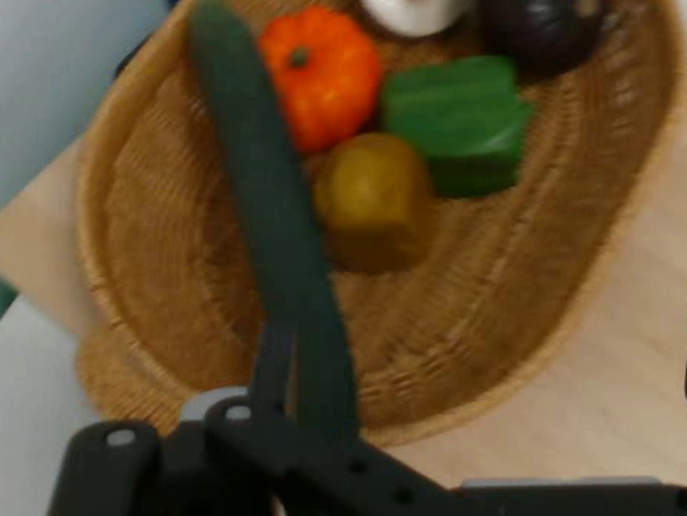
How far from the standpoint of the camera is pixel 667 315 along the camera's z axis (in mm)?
486

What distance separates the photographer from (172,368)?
17.17 inches

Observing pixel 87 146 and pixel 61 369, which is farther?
pixel 61 369

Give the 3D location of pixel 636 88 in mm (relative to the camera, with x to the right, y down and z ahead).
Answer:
(164, -95, 498)

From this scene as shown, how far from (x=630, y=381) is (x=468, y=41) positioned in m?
0.23

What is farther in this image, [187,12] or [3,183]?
[3,183]

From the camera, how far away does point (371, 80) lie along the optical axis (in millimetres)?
490

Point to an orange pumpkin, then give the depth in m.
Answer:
(322,69), 0.481 m

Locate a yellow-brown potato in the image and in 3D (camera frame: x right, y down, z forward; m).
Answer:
(374, 200), at (0.015, -0.027, 0.416)

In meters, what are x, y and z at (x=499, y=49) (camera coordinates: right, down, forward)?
(0.088, -0.119, 0.503)

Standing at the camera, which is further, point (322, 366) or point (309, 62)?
point (309, 62)

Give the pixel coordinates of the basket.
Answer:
(168, 269)

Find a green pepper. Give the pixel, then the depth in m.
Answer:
(462, 121), 0.462 m

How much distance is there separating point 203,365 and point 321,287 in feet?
0.34

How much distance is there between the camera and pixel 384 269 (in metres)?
0.48

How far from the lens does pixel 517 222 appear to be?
1.653 ft

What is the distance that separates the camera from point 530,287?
0.48 meters

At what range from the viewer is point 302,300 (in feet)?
1.29

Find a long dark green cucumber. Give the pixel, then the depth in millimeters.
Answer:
[256, 181], 422 millimeters

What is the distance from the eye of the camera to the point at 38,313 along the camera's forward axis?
515 mm

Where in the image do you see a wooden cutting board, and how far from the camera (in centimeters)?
[668, 255], 49.9 centimeters

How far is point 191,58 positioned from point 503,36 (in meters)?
0.17

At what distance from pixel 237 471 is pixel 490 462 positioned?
345 millimetres
